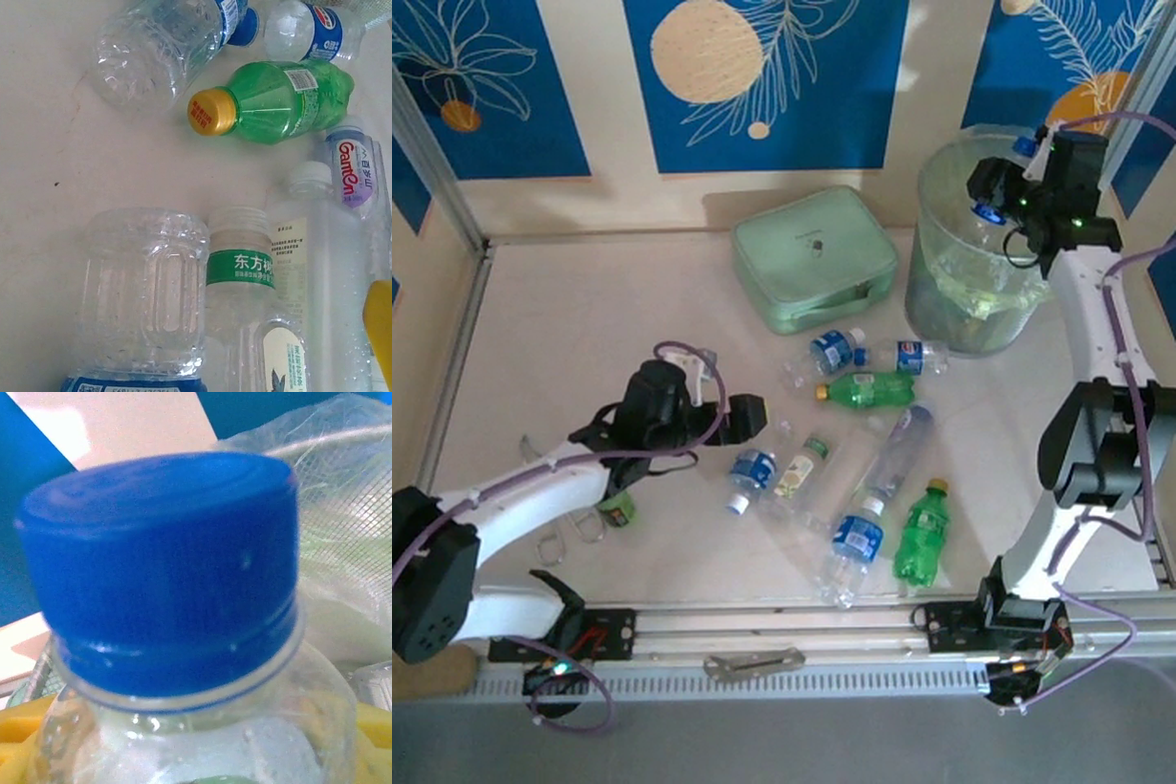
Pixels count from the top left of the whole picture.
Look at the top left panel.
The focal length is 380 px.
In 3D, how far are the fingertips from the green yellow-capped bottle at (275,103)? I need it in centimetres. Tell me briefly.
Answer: The green yellow-capped bottle at (275,103) sits 18.7 cm from the gripper's fingertips.
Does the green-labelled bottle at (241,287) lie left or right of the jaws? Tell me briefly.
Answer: Relative to the end effector, the green-labelled bottle at (241,287) falls on the right.
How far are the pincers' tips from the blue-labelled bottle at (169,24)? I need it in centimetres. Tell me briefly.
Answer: The separation between the fingertips and the blue-labelled bottle at (169,24) measures 15.9 cm.
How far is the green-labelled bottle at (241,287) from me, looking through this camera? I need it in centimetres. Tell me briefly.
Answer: The green-labelled bottle at (241,287) has a depth from the camera of 20.4 cm.
